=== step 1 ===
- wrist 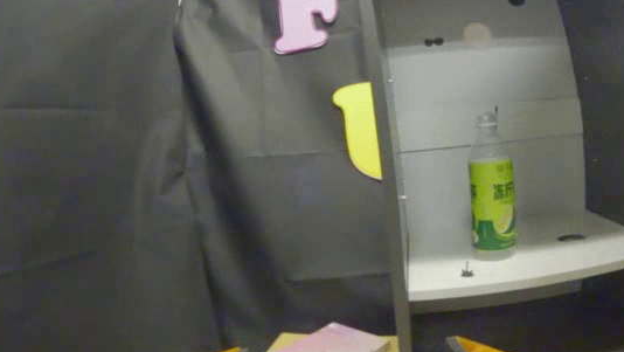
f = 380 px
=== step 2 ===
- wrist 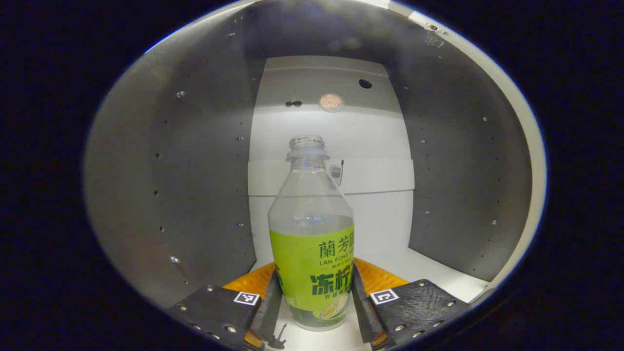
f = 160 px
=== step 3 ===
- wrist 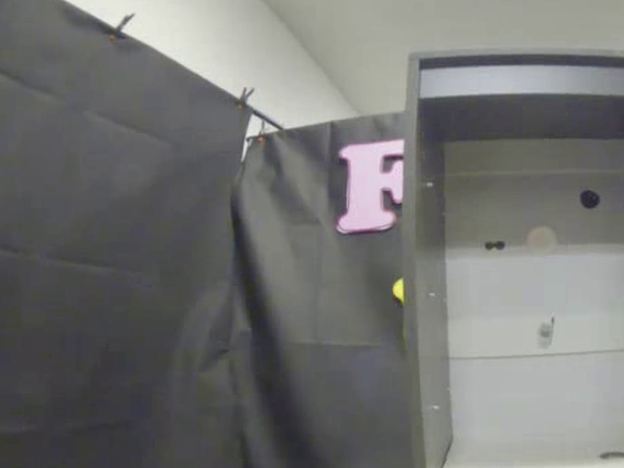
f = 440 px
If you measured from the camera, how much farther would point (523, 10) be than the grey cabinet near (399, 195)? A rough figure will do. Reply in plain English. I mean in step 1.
Around 21 cm deeper.
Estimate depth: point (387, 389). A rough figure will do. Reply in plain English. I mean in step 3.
The camera is 57 cm from point (387, 389).
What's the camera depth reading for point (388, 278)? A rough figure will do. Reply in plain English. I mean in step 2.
That's 8 cm.
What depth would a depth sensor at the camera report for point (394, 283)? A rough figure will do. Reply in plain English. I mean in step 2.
Somewhere near 7 cm.
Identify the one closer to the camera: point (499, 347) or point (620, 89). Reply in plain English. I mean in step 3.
That's point (620, 89).
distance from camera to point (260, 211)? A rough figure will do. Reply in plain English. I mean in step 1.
I'd estimate 115 cm.
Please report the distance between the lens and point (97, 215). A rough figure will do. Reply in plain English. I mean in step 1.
Point (97, 215) sits about 88 cm away.
